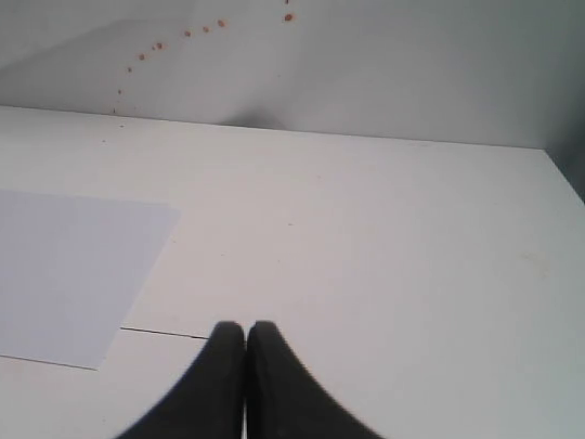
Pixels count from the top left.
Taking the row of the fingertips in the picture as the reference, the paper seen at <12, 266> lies above it.
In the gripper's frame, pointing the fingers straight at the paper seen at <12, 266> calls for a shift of 180 mm left and 100 mm down.
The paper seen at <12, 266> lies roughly 365 mm from the fingertips.
